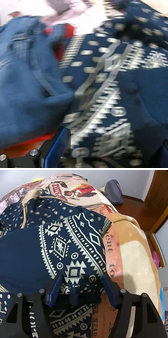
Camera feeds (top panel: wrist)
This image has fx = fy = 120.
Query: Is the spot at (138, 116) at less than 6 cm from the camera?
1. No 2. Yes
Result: 1
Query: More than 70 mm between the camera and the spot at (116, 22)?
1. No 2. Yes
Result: 2
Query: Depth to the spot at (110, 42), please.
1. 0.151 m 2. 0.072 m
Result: 1
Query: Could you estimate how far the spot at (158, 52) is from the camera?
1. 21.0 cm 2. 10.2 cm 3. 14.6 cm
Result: 3
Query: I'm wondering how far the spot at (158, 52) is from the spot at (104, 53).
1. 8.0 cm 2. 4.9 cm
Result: 1
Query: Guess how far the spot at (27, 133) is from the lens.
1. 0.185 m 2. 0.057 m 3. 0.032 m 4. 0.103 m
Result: 4
